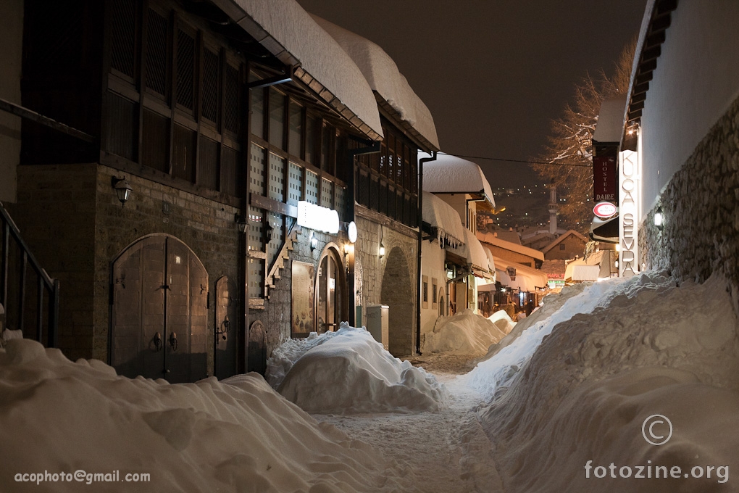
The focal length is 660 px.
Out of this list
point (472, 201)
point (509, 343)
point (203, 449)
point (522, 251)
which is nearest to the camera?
point (203, 449)

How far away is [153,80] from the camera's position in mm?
9781

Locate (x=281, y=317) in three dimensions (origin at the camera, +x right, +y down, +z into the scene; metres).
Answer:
(-1.83, 1.47, 13.68)

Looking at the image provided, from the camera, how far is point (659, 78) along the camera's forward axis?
11805mm

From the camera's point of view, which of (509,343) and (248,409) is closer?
(248,409)

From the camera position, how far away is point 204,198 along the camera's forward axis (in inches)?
435

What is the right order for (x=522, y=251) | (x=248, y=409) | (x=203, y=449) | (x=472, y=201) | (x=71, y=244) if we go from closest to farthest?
(x=203, y=449) < (x=248, y=409) < (x=71, y=244) < (x=472, y=201) < (x=522, y=251)

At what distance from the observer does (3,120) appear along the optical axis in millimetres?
8281

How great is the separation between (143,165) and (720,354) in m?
7.46

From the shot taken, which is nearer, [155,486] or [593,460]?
[155,486]

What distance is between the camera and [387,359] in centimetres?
1243

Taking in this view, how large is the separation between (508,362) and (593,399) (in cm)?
756

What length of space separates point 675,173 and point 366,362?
5774 mm

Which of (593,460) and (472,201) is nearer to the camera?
(593,460)

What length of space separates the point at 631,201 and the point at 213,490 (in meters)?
15.9

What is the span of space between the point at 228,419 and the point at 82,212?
12.8 ft

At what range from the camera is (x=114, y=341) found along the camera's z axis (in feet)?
28.2

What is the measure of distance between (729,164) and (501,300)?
56.8m

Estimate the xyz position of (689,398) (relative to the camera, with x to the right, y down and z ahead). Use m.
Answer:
(2.42, 1.15, 4.98)

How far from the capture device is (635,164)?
17.8 meters

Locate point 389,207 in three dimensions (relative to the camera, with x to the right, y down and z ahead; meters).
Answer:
(0.63, -1.23, 20.86)

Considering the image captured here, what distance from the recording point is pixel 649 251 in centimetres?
1367

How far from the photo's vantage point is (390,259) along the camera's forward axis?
23016 mm
